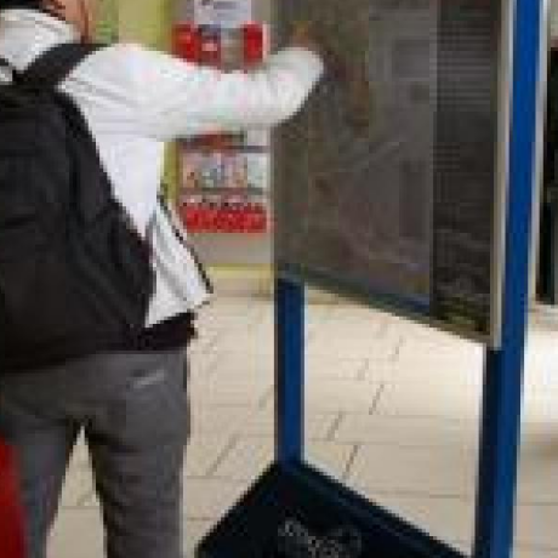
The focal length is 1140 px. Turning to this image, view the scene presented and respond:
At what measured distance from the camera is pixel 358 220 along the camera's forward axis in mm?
2328

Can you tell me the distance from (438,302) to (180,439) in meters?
0.54

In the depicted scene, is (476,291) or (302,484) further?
(302,484)

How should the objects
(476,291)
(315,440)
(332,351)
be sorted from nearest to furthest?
(476,291) → (315,440) → (332,351)

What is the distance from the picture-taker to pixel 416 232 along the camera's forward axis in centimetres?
215

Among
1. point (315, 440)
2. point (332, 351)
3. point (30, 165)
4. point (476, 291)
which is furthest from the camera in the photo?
point (332, 351)

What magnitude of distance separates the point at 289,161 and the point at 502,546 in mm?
945

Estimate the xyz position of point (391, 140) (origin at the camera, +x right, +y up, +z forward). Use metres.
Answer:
(0.21, 0.27, 2.18)

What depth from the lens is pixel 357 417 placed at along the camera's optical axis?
3960 mm

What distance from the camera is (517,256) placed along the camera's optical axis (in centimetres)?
196

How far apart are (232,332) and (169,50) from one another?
1.55 metres

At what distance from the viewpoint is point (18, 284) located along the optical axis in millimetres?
1736

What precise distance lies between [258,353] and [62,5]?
3.02 meters

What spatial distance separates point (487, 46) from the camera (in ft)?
6.23

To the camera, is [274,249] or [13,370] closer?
[13,370]

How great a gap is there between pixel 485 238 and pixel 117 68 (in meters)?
0.69

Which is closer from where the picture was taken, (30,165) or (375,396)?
(30,165)

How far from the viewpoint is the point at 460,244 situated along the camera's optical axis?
6.70ft

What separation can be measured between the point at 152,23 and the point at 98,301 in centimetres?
407

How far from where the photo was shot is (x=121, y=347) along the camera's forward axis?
1893 mm

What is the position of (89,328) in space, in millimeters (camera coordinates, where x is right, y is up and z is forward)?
(-303, -78, 1808)

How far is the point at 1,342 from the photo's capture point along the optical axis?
1791mm

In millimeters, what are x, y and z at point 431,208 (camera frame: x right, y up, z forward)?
(280, 131, 2101)
